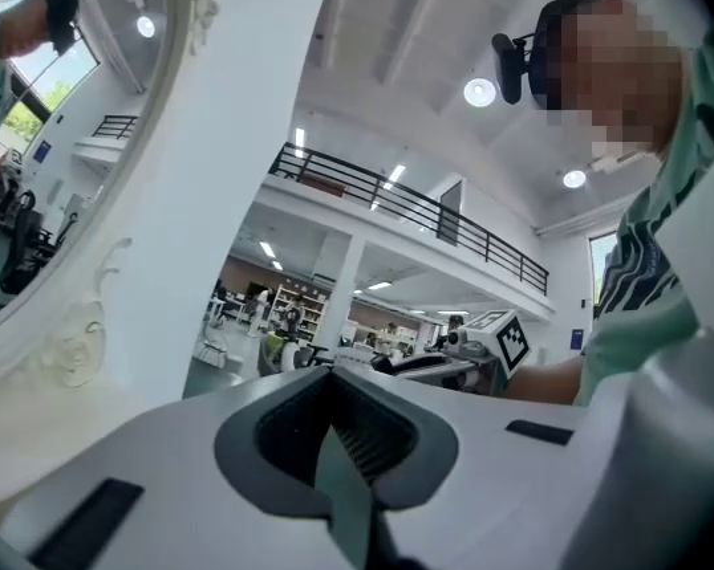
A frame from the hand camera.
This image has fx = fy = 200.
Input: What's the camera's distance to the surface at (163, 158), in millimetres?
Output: About 227 millimetres
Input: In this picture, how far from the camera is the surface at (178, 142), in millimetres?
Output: About 242 millimetres
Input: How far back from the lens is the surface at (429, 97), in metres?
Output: About 3.164 metres
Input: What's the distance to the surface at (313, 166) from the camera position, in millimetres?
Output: About 2989 millimetres
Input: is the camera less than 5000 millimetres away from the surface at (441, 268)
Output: Yes
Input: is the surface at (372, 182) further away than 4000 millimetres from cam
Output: No
